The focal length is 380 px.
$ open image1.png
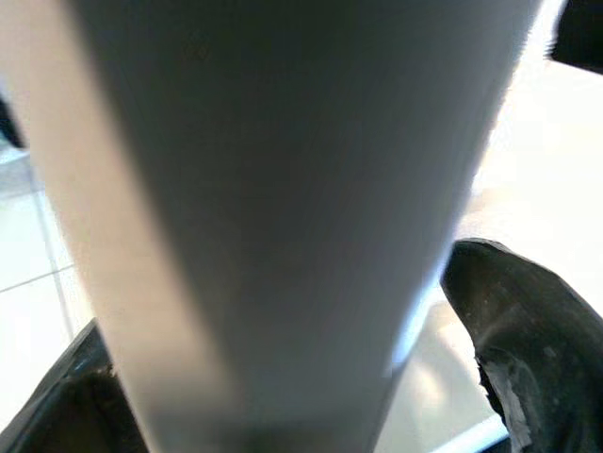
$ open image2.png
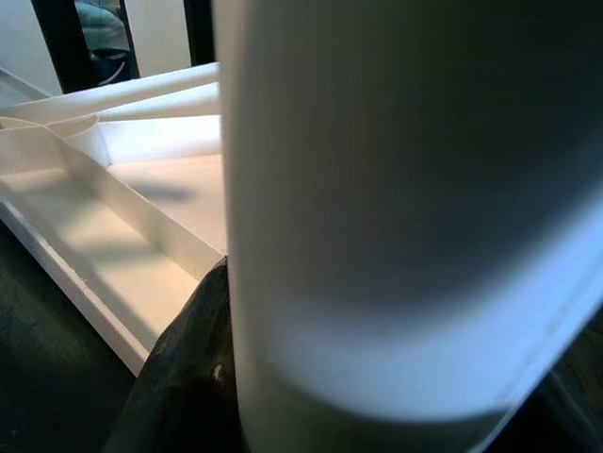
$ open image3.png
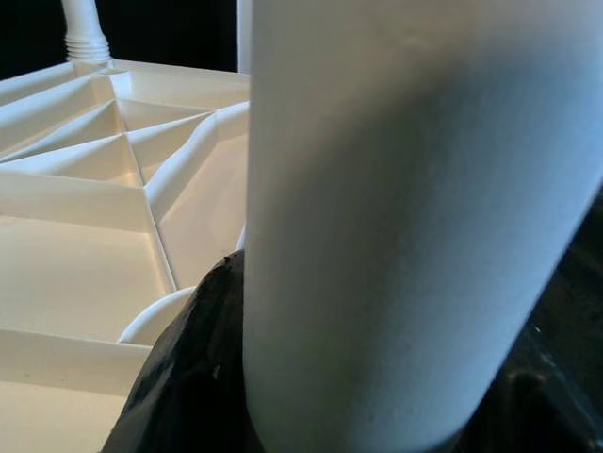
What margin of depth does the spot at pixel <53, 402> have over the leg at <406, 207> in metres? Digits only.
0.086
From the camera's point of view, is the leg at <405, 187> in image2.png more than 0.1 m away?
no
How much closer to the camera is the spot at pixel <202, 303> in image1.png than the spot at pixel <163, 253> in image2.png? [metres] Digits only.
0.127
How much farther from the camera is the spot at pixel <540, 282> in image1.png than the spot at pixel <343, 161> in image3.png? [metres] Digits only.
0.020
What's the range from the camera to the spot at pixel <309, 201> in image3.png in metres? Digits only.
0.052
